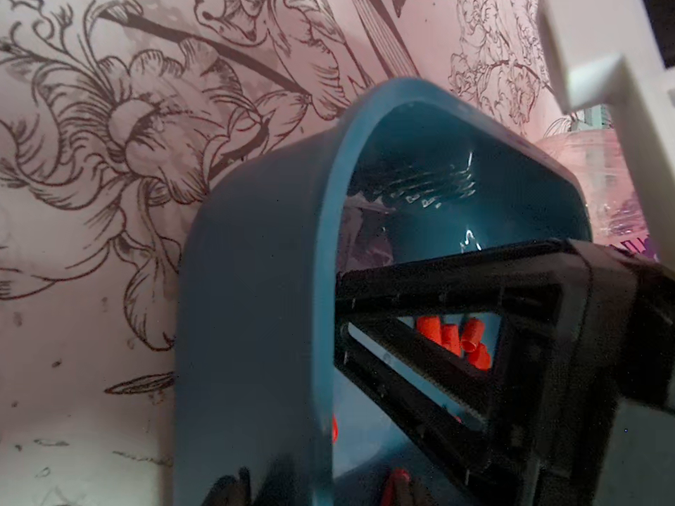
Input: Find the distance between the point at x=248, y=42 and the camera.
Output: about 0.161 m
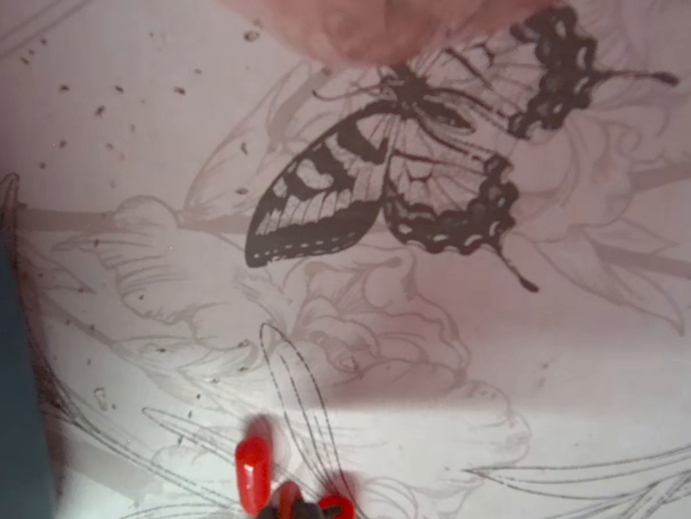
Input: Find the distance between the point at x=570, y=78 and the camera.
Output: about 0.098 m
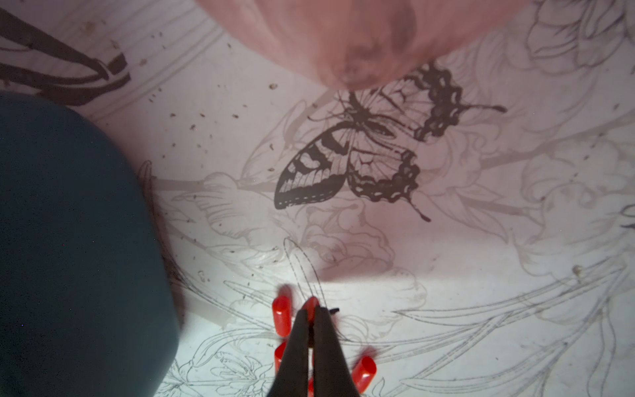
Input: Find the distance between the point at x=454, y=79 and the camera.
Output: about 0.079 m
